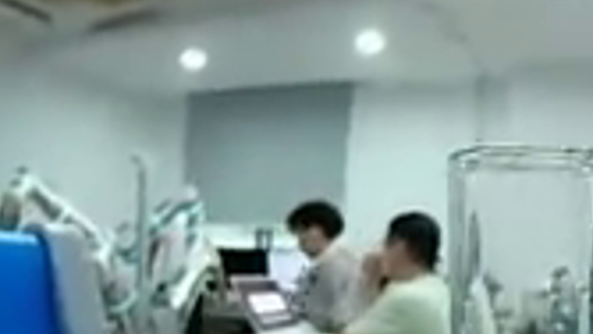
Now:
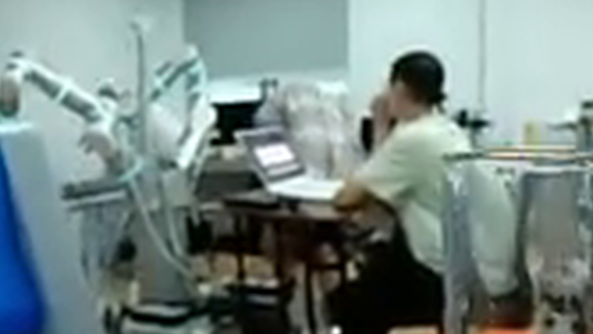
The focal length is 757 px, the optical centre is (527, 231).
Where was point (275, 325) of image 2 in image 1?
out of view
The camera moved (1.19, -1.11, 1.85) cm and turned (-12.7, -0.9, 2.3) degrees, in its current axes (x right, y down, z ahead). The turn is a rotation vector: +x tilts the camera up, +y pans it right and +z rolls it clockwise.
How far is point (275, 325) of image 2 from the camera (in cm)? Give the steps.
Same point in image 1: out of view, so can't triangulate
Estimated depth: about 269.6 cm
